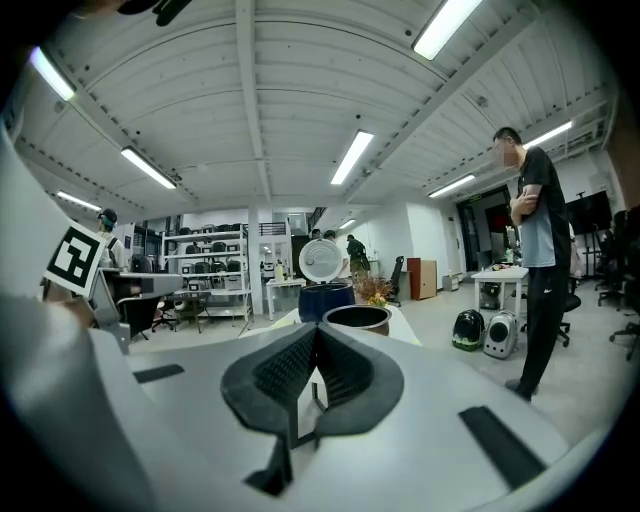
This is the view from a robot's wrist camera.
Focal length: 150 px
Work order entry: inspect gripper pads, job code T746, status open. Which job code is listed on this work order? Job code T746
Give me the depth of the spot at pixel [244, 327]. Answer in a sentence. Its depth is about 2.38 metres.
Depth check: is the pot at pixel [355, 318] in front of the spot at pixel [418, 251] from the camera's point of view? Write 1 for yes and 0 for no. 1
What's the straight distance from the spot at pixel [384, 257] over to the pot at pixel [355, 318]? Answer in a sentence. That's roughly 4.18 metres.
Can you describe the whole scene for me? This is a fisheye view of a bright indoor workspace with a white ceiling and long strip lights, seen from above a dark gripper. Ahead are a dark blue pot-like container, an open round vessel and a round white disc, with shelves of dark items behind them. A person in a dark top stands on the right with folded arms, and other people are farther back among desks and chairs.
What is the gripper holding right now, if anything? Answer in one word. Nothing
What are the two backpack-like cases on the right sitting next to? They are on the floor next to a white table.
